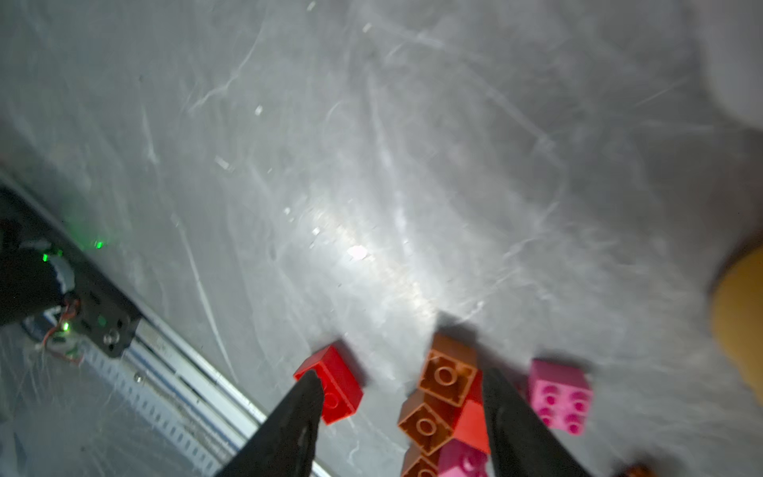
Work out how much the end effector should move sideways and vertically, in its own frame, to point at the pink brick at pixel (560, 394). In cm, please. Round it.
The gripper should go 10 cm right and 7 cm down.
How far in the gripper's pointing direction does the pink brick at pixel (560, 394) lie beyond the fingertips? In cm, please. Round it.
The pink brick at pixel (560, 394): 5 cm.
